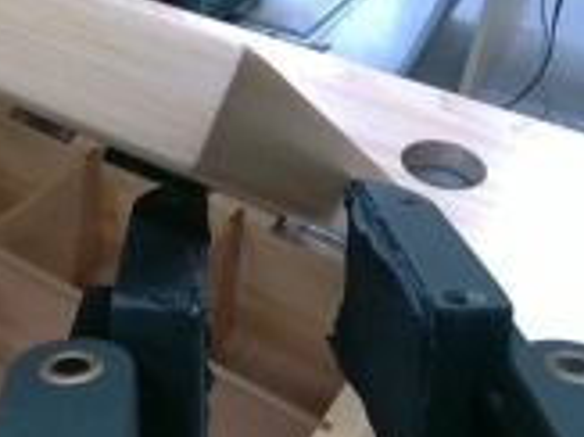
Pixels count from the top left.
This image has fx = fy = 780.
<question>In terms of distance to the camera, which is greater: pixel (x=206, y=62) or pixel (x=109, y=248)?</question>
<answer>pixel (x=109, y=248)</answer>
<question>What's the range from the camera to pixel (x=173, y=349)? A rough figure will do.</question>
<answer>around 76 millimeters</answer>
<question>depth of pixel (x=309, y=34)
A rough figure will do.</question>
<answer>around 2052 millimeters</answer>
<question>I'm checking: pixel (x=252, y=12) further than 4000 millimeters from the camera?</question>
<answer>nope</answer>
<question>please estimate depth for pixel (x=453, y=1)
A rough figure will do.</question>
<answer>around 1811 millimeters</answer>
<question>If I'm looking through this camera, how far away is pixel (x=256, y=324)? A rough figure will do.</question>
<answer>around 319 millimeters</answer>
